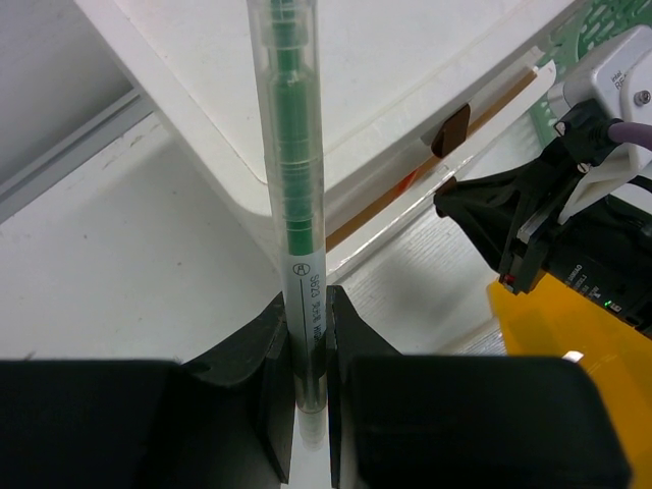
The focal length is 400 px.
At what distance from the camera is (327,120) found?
0.199 m

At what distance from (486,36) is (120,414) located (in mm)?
234

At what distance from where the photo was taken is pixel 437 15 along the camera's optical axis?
214mm

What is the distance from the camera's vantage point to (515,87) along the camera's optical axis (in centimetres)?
30.5

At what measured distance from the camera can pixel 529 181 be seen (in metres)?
0.208

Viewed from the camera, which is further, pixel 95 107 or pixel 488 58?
pixel 95 107

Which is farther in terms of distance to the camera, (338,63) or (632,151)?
(338,63)

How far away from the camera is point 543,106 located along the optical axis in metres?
0.447

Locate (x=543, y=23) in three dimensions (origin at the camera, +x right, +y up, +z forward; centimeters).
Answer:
(11.3, 11.9, 20.6)

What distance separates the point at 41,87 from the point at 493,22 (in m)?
0.453

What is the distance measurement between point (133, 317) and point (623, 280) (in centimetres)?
41.4

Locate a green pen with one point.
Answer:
(288,122)

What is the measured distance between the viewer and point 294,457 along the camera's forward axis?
0.385 meters

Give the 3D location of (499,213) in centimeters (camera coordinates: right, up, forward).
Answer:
(10.5, 2.3, 24.5)

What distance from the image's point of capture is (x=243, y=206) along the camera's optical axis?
0.606 ft

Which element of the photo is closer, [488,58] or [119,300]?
[488,58]

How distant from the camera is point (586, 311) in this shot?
0.415 meters

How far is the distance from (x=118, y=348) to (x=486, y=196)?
1.231 ft
